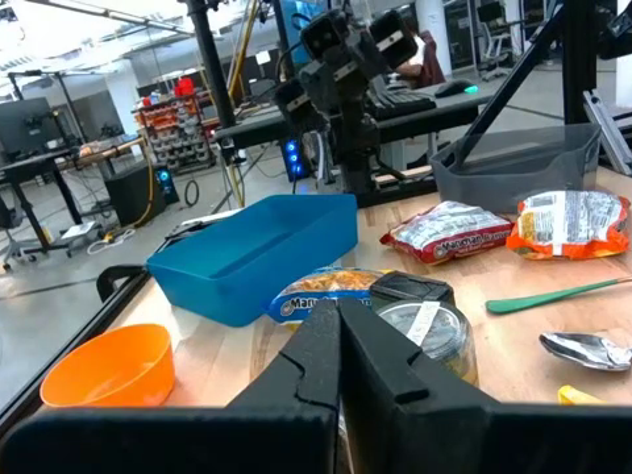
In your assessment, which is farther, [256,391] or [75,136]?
[75,136]

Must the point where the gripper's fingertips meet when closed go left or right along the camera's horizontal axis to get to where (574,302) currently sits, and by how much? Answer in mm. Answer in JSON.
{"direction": "right", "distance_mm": 221}

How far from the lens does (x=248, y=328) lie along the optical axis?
47.2 centimetres

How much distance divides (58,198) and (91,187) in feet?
1.97

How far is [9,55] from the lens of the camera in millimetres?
4346

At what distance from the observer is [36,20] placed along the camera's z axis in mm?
4255

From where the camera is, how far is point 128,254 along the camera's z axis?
3605mm

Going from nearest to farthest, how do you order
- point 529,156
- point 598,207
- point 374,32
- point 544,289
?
point 544,289 < point 598,207 < point 374,32 < point 529,156

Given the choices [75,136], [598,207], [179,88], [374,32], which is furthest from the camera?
[179,88]

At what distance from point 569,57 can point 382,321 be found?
740 mm

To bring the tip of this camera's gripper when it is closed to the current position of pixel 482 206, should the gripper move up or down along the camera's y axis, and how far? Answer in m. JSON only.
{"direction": "up", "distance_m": 0.063}

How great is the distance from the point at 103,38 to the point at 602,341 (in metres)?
5.32

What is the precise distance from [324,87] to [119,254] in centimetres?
361.3

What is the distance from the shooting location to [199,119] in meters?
4.86

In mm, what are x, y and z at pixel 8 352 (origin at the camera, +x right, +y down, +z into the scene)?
(-1897, 711, 2507)

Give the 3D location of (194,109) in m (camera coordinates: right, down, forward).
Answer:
(-1.394, -1.449, 4.808)

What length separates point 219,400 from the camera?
0.37m

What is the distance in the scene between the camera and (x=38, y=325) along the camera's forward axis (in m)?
2.77

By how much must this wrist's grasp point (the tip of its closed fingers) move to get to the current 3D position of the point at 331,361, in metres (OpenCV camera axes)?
(-0.002, 0.001, -0.038)

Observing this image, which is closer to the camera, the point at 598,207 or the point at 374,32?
the point at 598,207

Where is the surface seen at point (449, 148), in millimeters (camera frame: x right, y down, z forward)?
(221, -148, 721)

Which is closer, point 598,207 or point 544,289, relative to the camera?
point 544,289

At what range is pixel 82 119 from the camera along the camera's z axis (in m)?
4.69

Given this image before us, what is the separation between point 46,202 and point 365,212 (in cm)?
539.1

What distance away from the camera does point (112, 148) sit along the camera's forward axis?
437.1 centimetres

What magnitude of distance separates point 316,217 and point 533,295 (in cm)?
33.0

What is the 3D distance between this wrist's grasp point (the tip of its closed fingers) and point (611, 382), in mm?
278
